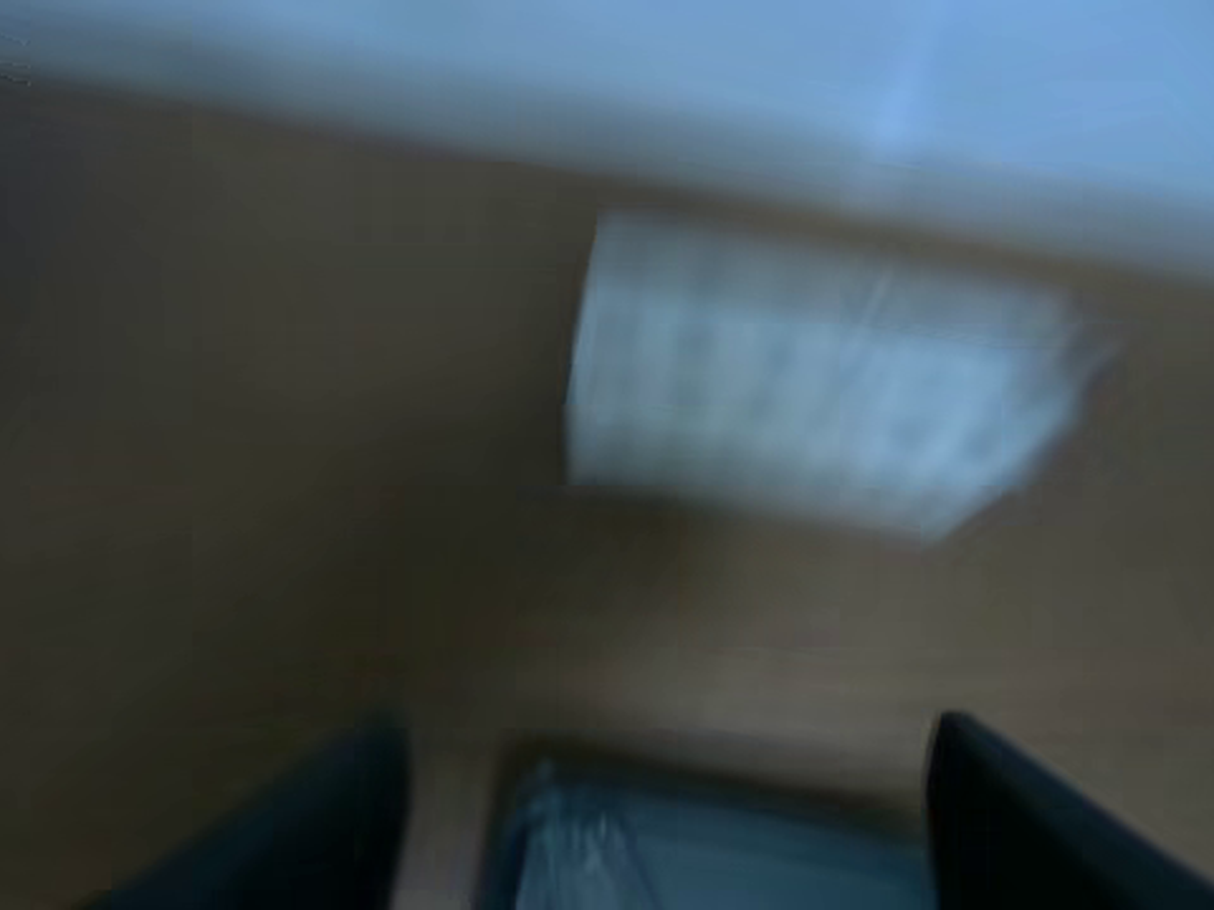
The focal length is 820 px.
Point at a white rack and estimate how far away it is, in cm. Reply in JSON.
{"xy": [818, 403], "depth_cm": 42.0}
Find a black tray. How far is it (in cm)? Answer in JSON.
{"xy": [679, 848], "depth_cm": 33.7}
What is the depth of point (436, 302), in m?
0.423
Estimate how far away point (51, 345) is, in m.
0.397
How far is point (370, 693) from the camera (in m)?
0.350
